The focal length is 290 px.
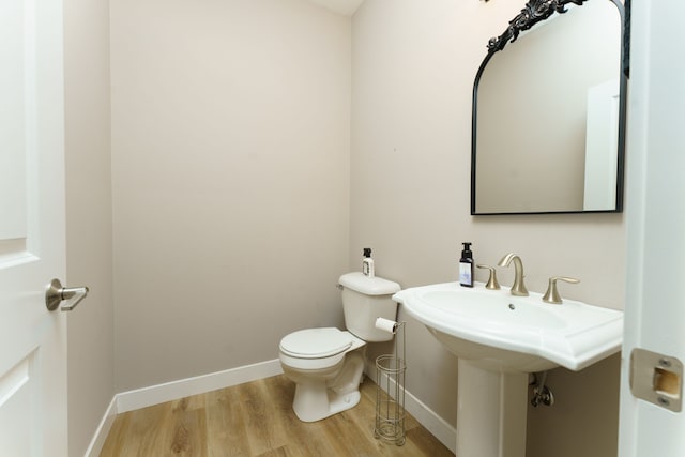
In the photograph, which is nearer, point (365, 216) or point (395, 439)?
point (395, 439)

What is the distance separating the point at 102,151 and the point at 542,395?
2195 millimetres

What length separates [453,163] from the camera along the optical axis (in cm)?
140

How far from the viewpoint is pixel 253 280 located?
1.98 metres

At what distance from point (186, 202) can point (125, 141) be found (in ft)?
1.47

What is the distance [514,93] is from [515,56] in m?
0.14

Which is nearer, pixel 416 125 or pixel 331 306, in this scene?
pixel 416 125

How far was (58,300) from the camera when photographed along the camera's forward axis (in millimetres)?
638

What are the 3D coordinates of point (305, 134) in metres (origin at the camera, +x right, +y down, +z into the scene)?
(-0.27, -0.69, 2.12)

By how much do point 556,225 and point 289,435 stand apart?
1.56 m

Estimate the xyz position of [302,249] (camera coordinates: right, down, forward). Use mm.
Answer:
(-294, 157, 2131)

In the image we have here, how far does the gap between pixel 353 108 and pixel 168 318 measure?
6.28ft

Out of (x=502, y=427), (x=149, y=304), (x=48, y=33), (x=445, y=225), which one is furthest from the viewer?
(x=149, y=304)

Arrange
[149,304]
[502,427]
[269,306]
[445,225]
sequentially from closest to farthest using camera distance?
[502,427] → [445,225] → [149,304] → [269,306]

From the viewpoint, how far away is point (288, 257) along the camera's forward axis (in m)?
2.09

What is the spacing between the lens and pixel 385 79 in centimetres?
186

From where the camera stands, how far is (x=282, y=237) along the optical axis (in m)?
2.06

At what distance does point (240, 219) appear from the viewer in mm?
1935

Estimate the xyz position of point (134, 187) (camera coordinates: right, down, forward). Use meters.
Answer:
(-1.19, -0.23, 1.67)

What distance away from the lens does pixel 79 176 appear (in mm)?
1187

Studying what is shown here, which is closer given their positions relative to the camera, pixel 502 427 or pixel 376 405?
pixel 502 427

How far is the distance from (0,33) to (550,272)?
151cm

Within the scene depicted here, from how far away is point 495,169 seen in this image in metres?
1.24
